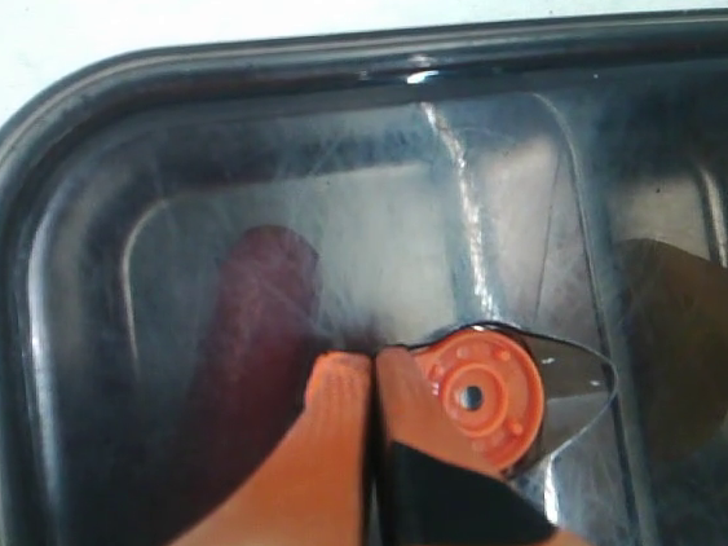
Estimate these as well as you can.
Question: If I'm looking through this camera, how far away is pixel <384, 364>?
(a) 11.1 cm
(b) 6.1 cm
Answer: a

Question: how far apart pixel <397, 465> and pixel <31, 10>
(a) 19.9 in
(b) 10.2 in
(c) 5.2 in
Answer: c

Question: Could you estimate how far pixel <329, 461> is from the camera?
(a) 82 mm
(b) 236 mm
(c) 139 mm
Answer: a

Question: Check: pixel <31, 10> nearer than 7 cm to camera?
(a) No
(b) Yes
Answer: a

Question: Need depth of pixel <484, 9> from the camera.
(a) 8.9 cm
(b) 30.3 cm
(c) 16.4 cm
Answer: c

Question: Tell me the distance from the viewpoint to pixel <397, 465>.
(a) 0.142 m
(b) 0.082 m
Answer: b

